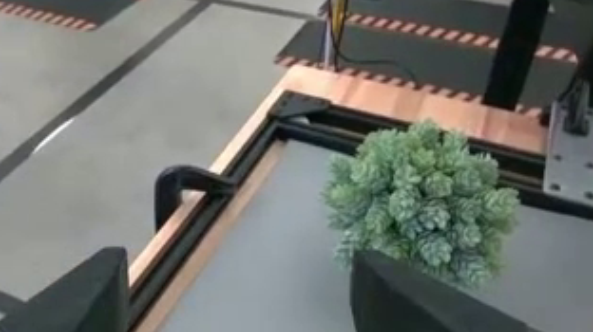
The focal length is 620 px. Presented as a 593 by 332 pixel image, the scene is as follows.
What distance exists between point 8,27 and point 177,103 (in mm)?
1060

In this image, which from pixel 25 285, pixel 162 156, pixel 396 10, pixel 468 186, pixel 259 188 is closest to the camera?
pixel 468 186

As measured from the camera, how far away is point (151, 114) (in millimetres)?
2196

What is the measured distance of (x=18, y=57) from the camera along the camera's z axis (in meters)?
2.461

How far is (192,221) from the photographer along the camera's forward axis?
58.4 cm

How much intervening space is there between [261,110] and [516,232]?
303 mm

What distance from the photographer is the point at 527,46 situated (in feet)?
4.689

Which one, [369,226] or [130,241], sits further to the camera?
[130,241]

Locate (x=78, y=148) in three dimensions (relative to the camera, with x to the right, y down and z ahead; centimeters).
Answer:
(-74.2, -5.8, 200.9)

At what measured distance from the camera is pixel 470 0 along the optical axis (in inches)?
119.70

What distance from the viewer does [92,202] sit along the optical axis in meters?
1.809

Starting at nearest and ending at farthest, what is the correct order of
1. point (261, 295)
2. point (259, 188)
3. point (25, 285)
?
1. point (261, 295)
2. point (259, 188)
3. point (25, 285)

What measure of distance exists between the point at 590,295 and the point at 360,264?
0.525 meters

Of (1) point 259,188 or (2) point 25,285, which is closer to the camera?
(1) point 259,188

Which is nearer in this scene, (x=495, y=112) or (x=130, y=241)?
(x=495, y=112)

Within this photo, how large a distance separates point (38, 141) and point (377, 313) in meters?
2.127

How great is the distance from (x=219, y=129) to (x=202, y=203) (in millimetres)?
1566

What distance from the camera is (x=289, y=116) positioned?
28.92 inches

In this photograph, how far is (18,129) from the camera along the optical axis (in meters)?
2.060

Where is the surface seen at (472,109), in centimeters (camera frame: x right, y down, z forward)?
(21.1, -7.0, 81.0)

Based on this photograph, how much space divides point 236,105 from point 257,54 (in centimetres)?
41.5

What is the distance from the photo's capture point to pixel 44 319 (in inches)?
2.83

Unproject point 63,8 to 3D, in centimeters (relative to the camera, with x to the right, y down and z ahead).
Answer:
(-113.3, -77.1, 285.1)
